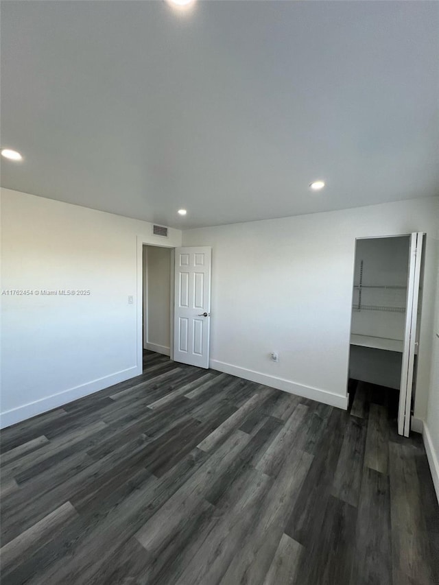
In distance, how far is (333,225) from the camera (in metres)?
2.95

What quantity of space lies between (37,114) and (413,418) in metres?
4.10

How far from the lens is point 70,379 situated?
9.86ft

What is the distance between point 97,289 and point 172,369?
188 cm

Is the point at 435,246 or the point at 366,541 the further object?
the point at 435,246

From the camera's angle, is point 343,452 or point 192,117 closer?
point 192,117

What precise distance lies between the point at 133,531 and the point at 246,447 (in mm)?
1119

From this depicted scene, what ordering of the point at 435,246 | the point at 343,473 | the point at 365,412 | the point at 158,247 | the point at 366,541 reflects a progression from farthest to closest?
the point at 158,247 > the point at 365,412 > the point at 435,246 > the point at 343,473 > the point at 366,541

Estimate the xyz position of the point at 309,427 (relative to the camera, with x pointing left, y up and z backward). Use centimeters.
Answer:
(-100, -149, -256)

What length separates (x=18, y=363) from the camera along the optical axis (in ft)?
8.41

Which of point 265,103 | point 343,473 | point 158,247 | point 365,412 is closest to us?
point 265,103

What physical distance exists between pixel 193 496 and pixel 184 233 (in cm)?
380

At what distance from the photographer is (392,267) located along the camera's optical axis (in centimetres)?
346

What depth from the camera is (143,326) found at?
5285 millimetres

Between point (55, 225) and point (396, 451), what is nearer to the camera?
point (396, 451)

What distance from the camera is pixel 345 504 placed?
1.70 meters

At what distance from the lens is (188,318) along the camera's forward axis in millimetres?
4293

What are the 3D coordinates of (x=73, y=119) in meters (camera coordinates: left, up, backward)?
(0.83, 0.98, -1.32)

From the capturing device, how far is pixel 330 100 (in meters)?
1.15

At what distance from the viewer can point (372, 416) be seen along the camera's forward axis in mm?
2785

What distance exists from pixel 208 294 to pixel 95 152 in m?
2.67

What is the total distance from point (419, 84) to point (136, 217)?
3.32m

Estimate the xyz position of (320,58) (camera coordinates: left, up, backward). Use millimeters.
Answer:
(-407, 941, -934)
